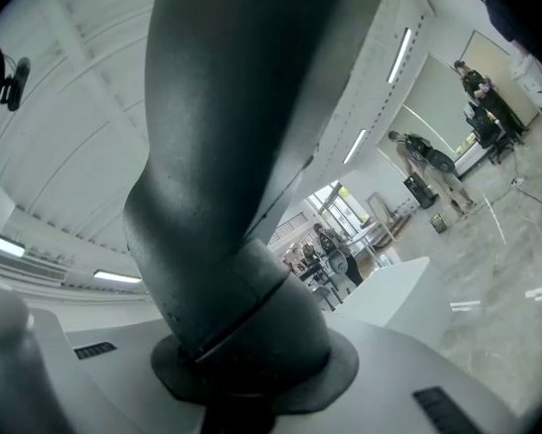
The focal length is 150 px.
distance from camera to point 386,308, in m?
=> Approximately 0.76 metres
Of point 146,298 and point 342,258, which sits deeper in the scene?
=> Point 146,298
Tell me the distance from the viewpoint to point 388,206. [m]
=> Approximately 4.69 metres
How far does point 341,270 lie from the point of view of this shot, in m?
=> Approximately 2.25 metres
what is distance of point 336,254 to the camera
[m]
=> Approximately 2.27 metres
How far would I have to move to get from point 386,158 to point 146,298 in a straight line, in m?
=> Approximately 8.84 metres
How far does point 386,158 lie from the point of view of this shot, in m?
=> Approximately 4.11 metres
